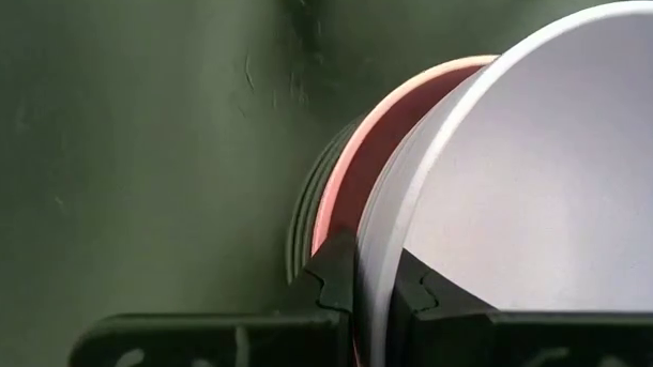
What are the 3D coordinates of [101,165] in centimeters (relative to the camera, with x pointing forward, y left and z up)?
(22.9, 15.1, 1.2)

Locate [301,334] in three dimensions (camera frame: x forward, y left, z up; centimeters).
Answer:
(3.5, 0.3, -1.5)

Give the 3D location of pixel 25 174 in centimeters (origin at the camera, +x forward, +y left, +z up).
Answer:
(22.0, 19.4, 0.5)

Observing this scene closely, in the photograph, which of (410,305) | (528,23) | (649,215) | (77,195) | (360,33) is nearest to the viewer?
(410,305)

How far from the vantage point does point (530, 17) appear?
1.087 feet

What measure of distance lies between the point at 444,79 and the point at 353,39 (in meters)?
0.152

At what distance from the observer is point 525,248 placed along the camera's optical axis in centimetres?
13.9

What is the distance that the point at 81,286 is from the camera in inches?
8.28

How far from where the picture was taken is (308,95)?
0.269m

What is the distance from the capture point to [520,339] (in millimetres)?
36

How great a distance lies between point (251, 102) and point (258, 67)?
0.097 ft

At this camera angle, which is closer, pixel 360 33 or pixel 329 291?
pixel 329 291

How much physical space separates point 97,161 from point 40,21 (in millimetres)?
115

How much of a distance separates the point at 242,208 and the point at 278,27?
0.150 metres

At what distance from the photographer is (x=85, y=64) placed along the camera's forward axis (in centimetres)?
24.3

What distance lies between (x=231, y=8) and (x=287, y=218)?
17.6cm

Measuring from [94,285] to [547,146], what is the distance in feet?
0.830

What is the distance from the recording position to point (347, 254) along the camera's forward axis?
83 mm

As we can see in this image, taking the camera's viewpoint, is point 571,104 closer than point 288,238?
Yes

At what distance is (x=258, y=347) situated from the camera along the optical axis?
0.036 m

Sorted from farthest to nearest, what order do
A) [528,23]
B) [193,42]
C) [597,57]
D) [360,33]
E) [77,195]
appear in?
[528,23]
[360,33]
[193,42]
[77,195]
[597,57]

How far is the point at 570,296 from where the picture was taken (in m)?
0.143
